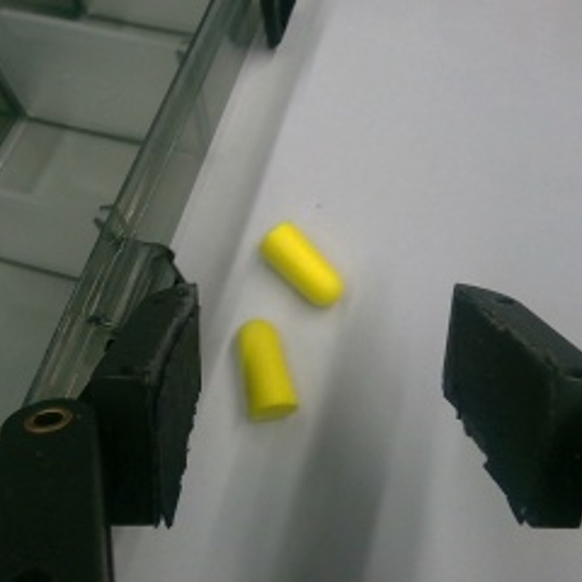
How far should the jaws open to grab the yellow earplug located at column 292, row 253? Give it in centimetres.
1.0
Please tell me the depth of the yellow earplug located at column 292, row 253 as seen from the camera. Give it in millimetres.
141
